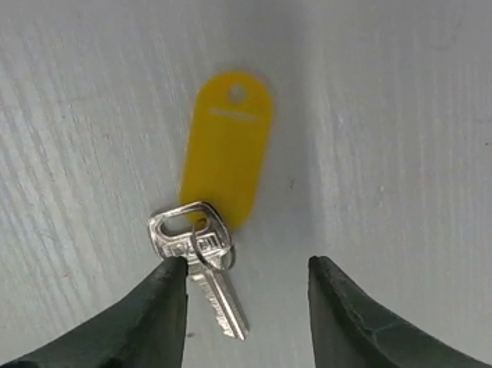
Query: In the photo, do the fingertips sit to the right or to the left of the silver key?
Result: Right
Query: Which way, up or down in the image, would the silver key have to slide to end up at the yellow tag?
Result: Up
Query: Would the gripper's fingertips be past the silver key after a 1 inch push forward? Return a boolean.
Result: True
